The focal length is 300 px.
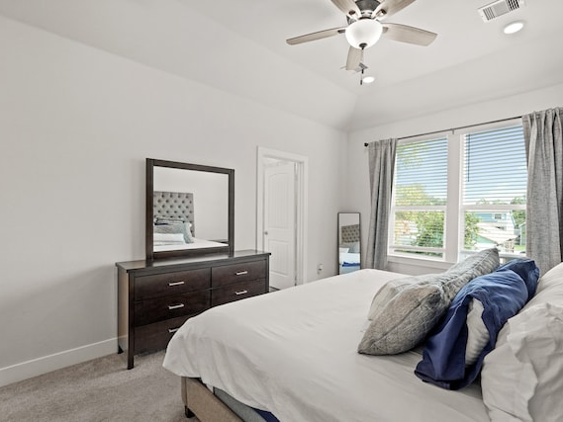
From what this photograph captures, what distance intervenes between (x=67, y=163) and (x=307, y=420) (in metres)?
2.57

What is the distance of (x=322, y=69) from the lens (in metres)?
3.52

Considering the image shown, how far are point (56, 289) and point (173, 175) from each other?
134cm

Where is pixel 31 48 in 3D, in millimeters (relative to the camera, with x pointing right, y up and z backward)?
(-1885, 1225, -2352)

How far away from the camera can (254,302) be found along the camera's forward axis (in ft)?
6.13

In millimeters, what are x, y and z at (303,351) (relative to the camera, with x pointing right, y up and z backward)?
(93, -588, -1264)

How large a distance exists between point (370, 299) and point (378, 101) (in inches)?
123

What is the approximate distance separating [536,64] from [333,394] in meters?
3.72

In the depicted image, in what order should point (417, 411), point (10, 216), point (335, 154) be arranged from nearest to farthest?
1. point (417, 411)
2. point (10, 216)
3. point (335, 154)

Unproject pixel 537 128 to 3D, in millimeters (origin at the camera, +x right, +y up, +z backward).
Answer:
(2668, 854, -3051)

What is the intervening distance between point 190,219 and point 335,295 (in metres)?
1.78

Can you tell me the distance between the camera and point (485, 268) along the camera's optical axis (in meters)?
1.62

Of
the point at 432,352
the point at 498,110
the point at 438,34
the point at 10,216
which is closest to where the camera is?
the point at 432,352

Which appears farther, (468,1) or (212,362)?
(468,1)

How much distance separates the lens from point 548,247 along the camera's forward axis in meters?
2.93

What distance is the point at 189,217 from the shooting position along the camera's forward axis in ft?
10.4

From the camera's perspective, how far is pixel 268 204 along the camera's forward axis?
496cm

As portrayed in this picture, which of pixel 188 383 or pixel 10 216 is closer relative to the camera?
pixel 188 383

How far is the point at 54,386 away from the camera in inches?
86.1

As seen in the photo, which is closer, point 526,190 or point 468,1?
point 468,1

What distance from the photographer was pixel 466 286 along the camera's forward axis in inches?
49.7

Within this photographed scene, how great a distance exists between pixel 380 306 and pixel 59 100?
2.80 m

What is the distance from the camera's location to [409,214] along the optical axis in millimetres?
4265
